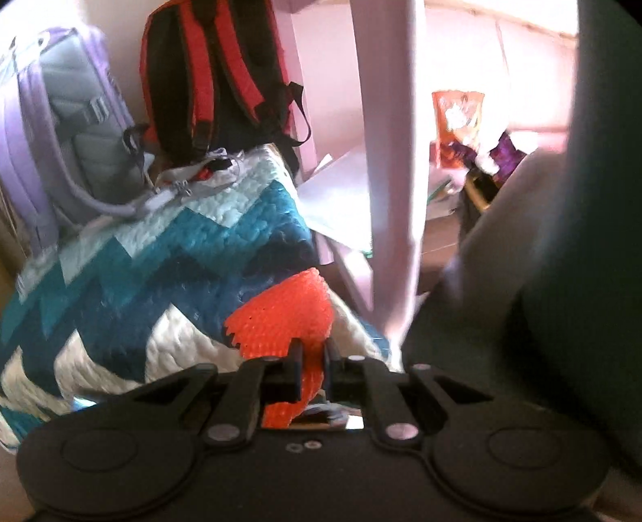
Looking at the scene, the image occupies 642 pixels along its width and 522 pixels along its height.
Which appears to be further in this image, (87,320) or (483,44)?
(483,44)

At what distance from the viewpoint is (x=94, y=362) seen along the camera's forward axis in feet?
0.805

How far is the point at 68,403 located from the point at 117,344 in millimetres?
160

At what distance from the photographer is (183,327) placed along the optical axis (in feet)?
0.864

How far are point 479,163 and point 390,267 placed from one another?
15.12 inches

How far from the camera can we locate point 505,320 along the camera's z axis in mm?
147

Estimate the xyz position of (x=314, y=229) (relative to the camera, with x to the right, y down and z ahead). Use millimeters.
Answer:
(-10, -54, 521)

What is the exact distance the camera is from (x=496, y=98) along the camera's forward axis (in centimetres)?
70.5

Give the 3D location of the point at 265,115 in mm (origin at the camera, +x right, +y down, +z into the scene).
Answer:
(-99, -267, 502)

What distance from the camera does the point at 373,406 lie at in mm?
66

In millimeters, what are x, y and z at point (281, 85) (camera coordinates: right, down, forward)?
(-71, -322, 487)

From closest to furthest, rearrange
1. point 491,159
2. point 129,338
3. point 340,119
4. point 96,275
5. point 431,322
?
point 431,322, point 129,338, point 96,275, point 491,159, point 340,119

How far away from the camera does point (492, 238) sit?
7.73 inches

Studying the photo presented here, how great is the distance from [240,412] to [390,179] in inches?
8.55

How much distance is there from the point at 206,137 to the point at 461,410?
0.548 metres

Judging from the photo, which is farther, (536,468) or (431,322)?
(431,322)

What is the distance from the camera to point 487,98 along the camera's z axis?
60.1 cm

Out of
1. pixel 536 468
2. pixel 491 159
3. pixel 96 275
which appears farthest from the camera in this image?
pixel 491 159

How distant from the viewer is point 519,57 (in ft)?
2.080

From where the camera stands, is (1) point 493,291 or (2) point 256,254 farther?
(2) point 256,254

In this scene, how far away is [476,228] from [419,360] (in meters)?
0.125

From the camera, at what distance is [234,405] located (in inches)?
2.52

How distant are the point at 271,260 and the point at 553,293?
0.843 feet
